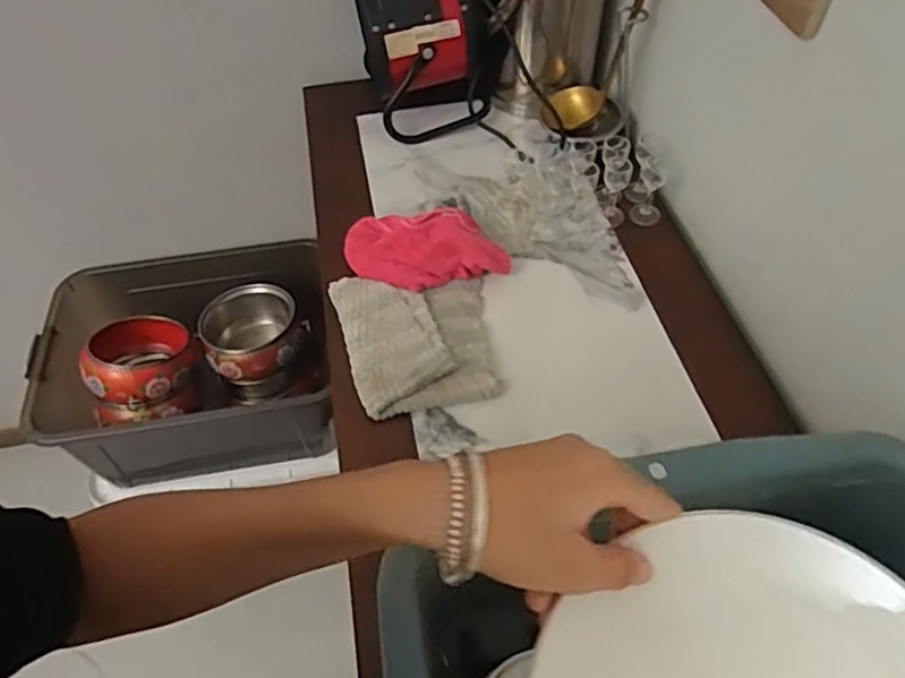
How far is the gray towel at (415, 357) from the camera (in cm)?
70.5
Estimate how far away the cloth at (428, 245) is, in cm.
77.3
